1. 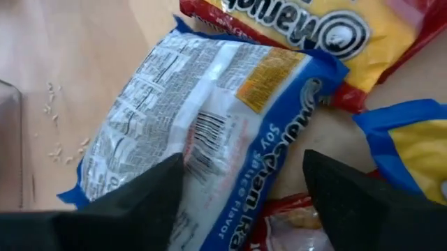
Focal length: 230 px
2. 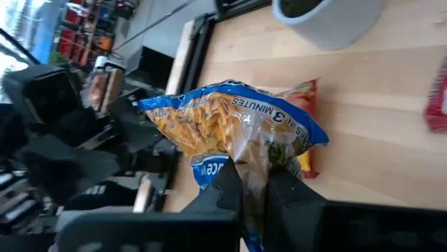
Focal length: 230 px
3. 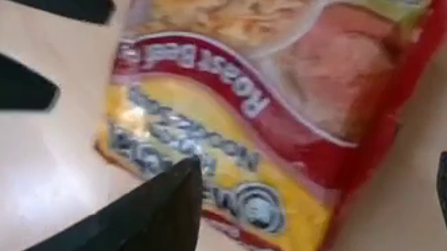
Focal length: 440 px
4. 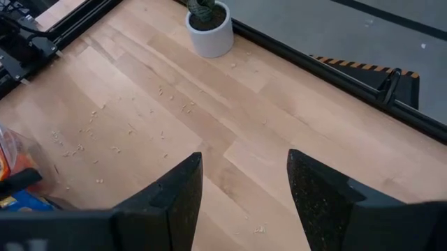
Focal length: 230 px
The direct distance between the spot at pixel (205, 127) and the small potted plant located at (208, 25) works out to 210mm.
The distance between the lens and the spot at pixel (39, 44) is 593mm.
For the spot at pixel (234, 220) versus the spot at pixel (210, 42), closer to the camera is the spot at pixel (234, 220).
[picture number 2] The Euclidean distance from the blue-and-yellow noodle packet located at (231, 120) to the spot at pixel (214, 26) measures 507mm.
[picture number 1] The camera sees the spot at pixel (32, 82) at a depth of 221mm.
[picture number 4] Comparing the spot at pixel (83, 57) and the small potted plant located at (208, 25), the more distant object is the spot at pixel (83, 57).
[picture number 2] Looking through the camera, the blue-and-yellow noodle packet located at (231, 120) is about 96mm away.
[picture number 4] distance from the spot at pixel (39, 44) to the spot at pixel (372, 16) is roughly 1869mm
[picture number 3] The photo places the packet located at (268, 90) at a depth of 150mm.
